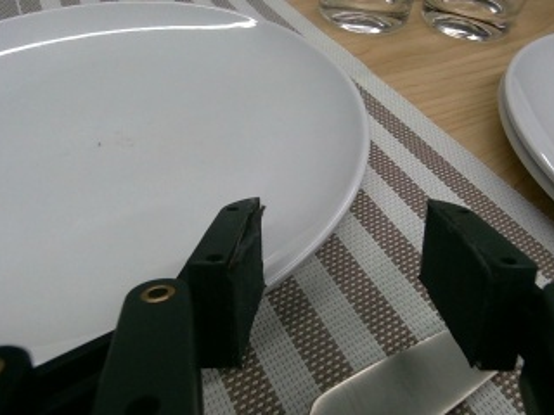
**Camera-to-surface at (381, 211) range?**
I'd estimate 14.7 cm.

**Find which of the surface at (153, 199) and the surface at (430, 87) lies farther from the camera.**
The surface at (430, 87), I'd say.

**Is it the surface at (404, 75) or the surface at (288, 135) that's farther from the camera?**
My answer is the surface at (404, 75).

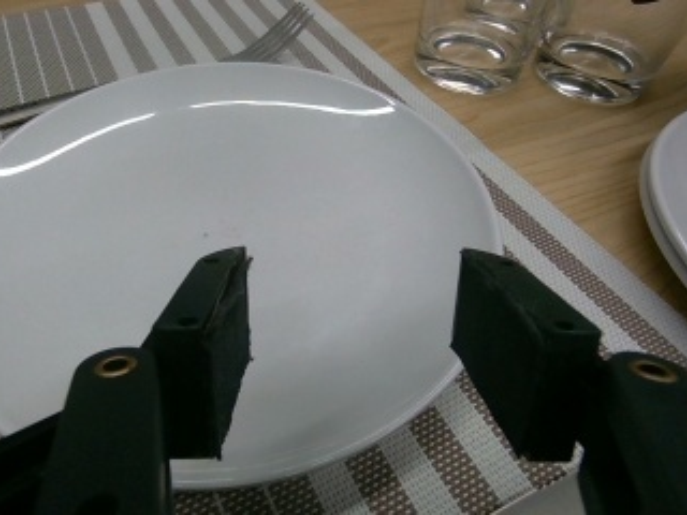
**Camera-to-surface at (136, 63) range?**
I'd estimate 26.2 cm.

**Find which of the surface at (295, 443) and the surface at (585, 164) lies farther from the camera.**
The surface at (585, 164), I'd say.

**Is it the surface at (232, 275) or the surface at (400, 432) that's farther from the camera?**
My answer is the surface at (400, 432).

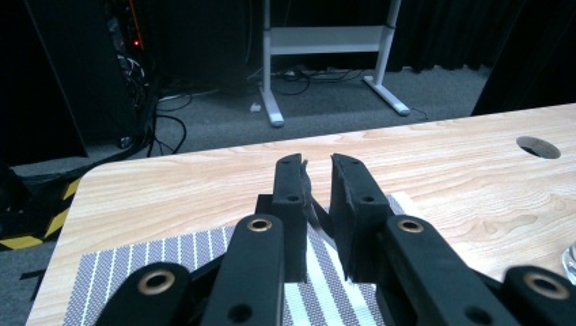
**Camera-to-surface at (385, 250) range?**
I'd estimate 7.2 cm.

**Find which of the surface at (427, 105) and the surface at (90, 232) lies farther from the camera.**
The surface at (427, 105), I'd say.

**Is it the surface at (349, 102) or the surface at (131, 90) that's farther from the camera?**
My answer is the surface at (349, 102).

